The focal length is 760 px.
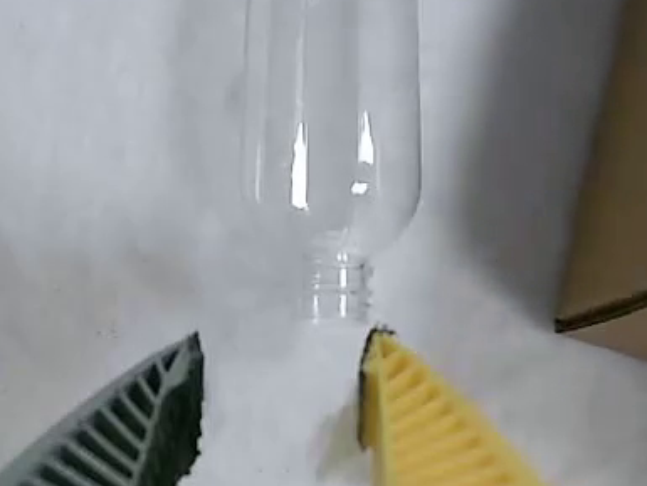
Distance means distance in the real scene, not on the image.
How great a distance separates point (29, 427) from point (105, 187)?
0.206ft

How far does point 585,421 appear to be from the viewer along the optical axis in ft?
0.63

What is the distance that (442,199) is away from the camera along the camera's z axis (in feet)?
0.67

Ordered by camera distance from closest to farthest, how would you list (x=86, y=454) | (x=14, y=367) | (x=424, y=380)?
(x=86, y=454) < (x=424, y=380) < (x=14, y=367)

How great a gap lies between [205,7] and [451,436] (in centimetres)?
14.5

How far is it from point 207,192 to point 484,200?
0.07 metres

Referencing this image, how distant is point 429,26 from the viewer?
0.22 metres

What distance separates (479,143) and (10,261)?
0.417 ft

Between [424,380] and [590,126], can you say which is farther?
[590,126]

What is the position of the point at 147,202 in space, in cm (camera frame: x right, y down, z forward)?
(-4.6, -1.1, 19.4)

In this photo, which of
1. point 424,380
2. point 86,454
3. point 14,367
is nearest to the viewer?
point 86,454

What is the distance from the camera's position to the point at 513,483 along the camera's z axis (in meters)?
0.10

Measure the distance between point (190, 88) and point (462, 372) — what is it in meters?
0.10

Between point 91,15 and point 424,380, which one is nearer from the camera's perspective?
point 424,380

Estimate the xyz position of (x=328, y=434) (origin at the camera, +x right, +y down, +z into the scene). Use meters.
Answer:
(0.001, 0.046, 0.184)

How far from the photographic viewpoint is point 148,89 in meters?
0.20

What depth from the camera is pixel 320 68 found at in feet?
0.69

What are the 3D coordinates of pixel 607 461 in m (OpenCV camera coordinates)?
(0.068, 0.053, 0.191)

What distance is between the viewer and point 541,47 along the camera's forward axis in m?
0.22

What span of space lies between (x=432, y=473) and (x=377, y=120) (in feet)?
0.40

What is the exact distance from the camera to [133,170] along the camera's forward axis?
0.20 meters

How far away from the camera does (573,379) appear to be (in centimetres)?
19.6

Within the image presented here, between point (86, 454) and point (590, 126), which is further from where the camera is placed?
point (590, 126)
